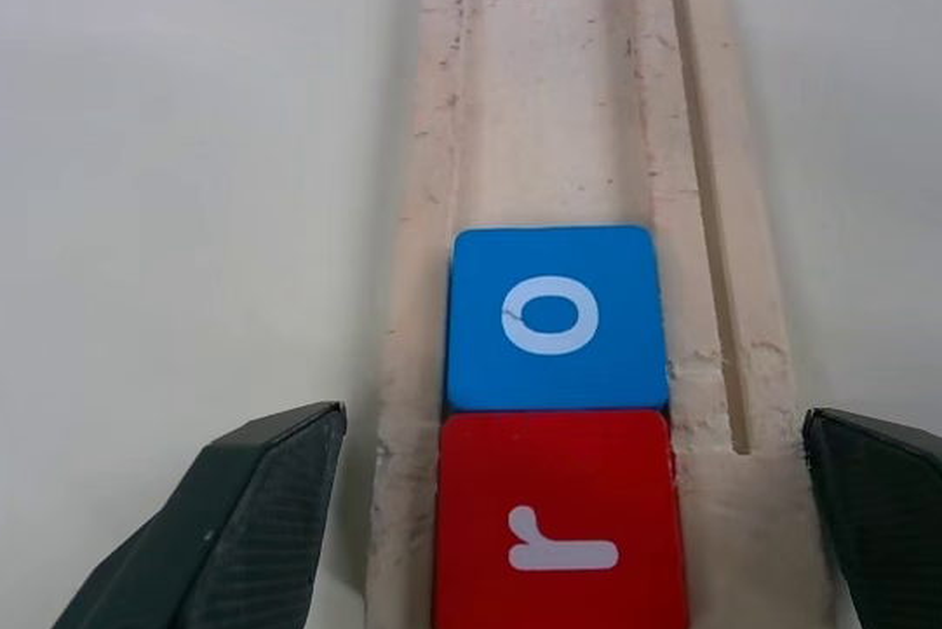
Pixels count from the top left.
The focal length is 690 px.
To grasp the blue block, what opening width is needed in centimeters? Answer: approx. 3.0 centimeters
